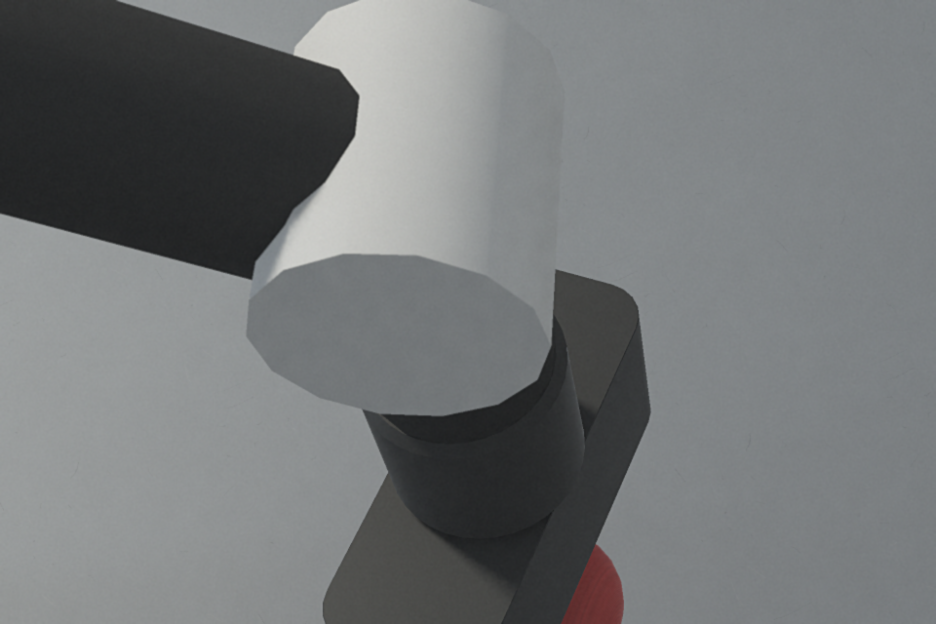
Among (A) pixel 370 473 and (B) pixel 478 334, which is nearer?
(B) pixel 478 334

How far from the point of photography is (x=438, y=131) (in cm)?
35.7

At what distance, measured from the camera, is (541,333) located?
1.181 feet

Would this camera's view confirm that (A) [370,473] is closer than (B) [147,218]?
No

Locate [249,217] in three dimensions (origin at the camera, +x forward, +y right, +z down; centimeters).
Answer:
(35.4, -5.0, -2.2)

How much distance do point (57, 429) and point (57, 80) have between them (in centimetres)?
49.4

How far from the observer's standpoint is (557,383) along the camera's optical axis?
437 millimetres

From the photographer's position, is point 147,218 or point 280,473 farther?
point 280,473

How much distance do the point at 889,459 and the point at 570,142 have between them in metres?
0.259

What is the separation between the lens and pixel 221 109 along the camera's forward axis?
1.142 feet

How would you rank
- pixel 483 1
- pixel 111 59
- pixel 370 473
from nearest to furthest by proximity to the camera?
1. pixel 111 59
2. pixel 370 473
3. pixel 483 1

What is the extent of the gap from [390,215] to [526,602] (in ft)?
0.576

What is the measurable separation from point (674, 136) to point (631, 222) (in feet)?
0.221

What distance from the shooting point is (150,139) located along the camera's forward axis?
0.343 meters

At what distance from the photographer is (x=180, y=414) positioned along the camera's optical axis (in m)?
0.804

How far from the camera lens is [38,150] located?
1.114 ft

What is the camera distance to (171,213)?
35.2 centimetres

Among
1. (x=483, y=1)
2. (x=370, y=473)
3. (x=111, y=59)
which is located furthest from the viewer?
(x=483, y=1)

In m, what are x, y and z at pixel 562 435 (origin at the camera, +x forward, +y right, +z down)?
(0.451, 0.028, 0.036)

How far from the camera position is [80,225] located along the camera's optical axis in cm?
35.8

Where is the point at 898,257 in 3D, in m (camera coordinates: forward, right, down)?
(0.835, 0.233, -0.029)

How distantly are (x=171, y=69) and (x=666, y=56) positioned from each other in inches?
24.13

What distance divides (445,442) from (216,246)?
0.102 metres
